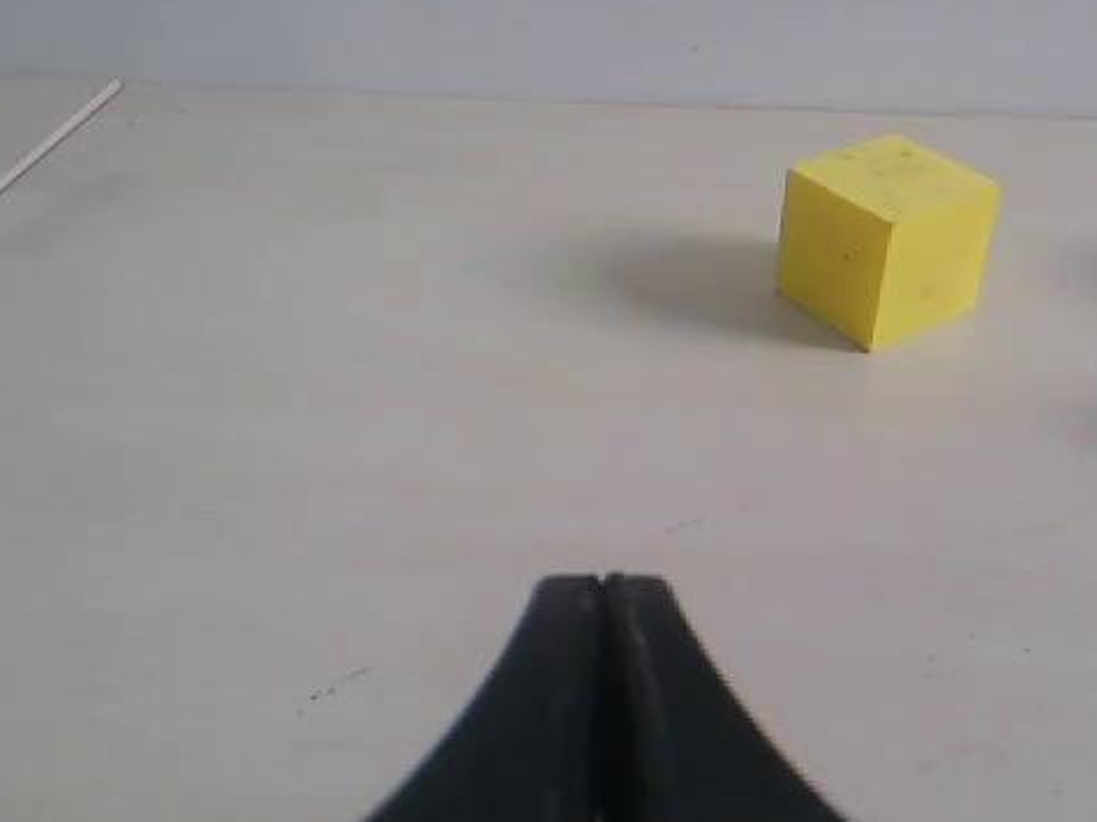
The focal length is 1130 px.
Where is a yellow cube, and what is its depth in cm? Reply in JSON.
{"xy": [887, 241], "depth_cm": 42.8}
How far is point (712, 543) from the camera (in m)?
0.37
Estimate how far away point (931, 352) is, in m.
0.46
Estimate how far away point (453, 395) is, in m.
0.44
